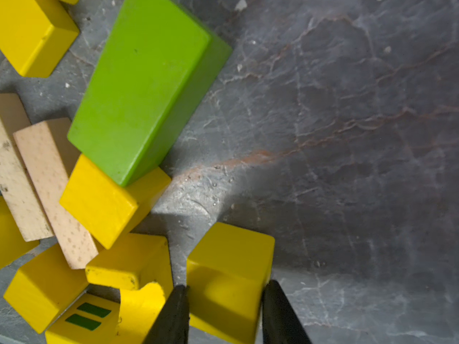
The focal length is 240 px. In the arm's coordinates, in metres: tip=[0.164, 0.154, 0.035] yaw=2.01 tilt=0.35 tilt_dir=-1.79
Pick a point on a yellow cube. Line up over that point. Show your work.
Yellow cube: at (229, 261)
Where the gripper would land: (224, 303)
Offset right in the picture ≈ 0.001 m
Offset up in the picture ≈ 0.016 m
Picture right, in the arm's axes = (cos(yaw), sin(yaw)) = (cos(2.01), sin(2.01)) = (-0.425, 0.905)
Picture up, in the arm's axes = (-sin(yaw), cos(yaw)) = (-0.905, -0.425)
Move = offset right × picture right + offset up × picture up = 0.001 × (-0.425, 0.905) + 0.016 × (-0.905, -0.425) = (-0.015, -0.006) m
Target = tip + move = (0.164, 0.154) + (-0.015, -0.006) = (0.149, 0.148) m
Distance to move = √((-0.015)² + (-0.006)²) = 0.016 m
Lined up to begin with (within 0.02 m)? 0.016 < 0.02, so yes
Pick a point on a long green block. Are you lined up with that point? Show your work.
Long green block: at (164, 56)
Where the gripper would land: (224, 303)
Offset right in the picture ≈ -0.020 m
Offset up in the picture ≈ 0.084 m
Picture right, in the arm's axes = (cos(yaw), sin(yaw)) = (cos(2.01), sin(2.01)) = (-0.425, 0.905)
Picture up, in the arm's axes = (-sin(yaw), cos(yaw)) = (-0.905, -0.425)
Move = offset right × picture right + offset up × picture up = -0.020 × (-0.425, 0.905) + 0.084 × (-0.905, -0.425) = (-0.068, -0.054) m
Target = tip + move = (0.164, 0.154) + (-0.068, -0.054) = (0.096, 0.100) m
Distance to move = √((-0.068)² + (-0.054)²) = 0.087 m
Lined up (within 0.02 m)? 0.087 ≥ 0.02, so no
